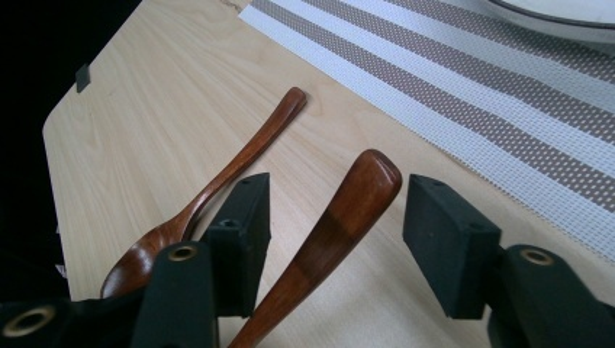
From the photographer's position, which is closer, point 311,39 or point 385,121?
point 385,121

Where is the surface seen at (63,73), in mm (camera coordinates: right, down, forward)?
(-324, -134, 416)

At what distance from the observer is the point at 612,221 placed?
11.2 cm

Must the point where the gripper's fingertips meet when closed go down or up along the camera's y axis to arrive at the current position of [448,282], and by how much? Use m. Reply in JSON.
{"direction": "down", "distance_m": 0.019}

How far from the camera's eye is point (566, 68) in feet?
0.45

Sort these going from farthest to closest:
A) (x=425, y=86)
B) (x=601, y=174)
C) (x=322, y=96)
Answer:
1. (x=322, y=96)
2. (x=425, y=86)
3. (x=601, y=174)

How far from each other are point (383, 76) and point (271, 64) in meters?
0.09

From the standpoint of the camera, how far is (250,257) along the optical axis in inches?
2.99

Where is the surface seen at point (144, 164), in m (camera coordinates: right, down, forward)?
(-0.136, -0.008, 0.264)

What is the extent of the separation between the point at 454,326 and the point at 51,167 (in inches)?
16.32

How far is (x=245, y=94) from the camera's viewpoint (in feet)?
0.77

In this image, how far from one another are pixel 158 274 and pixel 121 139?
28.1 cm

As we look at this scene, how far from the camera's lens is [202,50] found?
28.5cm

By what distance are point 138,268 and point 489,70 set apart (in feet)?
0.76

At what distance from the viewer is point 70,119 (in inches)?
14.54

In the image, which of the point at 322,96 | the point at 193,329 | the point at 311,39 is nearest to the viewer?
the point at 193,329

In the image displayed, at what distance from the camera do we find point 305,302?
0.16m

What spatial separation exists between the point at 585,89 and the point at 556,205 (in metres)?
0.05

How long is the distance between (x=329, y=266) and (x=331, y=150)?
0.10 meters

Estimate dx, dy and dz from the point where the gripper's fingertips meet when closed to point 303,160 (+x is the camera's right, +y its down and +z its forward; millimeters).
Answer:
(-11, -15, 74)

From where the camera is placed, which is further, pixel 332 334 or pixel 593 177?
pixel 332 334

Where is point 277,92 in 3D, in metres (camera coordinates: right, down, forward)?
(-0.020, -0.056, 0.218)

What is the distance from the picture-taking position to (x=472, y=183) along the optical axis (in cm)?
13.9

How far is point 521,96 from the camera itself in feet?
0.46

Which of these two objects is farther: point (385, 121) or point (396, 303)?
point (385, 121)

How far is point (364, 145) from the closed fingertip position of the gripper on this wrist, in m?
0.07

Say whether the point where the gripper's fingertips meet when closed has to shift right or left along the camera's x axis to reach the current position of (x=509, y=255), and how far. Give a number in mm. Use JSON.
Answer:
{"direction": "right", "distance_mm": 33}
